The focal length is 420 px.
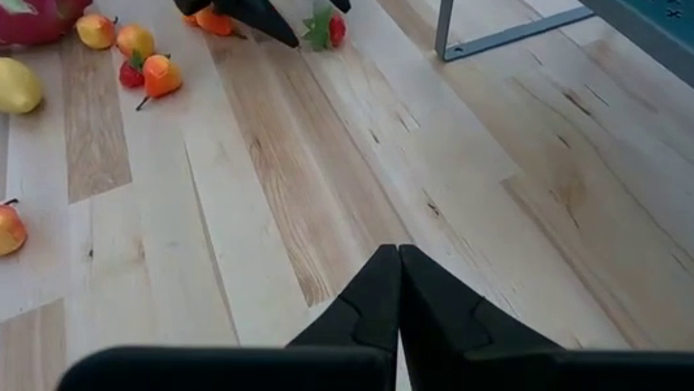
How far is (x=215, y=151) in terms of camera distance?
0.331 m

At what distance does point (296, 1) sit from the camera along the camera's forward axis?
44.0cm

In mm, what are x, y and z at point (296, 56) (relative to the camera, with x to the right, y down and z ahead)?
(-47, -128, 389)

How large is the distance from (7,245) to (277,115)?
0.674 ft

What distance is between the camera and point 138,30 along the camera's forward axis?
38.2 centimetres

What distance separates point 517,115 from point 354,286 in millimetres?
297

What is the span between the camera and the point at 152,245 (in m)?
0.287

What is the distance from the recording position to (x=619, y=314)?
0.783 feet

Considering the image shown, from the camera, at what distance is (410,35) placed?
0.395m

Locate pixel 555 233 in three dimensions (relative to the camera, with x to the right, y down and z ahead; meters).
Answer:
(0.136, 0.025, 0.271)

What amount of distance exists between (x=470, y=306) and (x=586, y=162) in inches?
11.09

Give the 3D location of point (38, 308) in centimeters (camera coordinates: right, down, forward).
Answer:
(-19.3, 7.0, 26.8)

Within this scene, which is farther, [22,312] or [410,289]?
[22,312]

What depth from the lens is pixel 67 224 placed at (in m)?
0.301

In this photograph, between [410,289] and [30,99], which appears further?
[30,99]

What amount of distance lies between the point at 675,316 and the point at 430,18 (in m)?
0.317

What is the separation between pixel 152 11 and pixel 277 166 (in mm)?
267

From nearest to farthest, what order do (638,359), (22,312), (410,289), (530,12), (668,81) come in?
1. (638,359)
2. (410,289)
3. (22,312)
4. (668,81)
5. (530,12)

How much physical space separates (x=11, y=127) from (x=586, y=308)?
0.459m

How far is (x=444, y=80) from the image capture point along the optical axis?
359mm

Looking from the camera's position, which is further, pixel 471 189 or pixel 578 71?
pixel 578 71

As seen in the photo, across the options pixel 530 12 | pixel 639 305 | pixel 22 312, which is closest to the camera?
pixel 639 305

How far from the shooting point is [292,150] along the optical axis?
1.071 ft
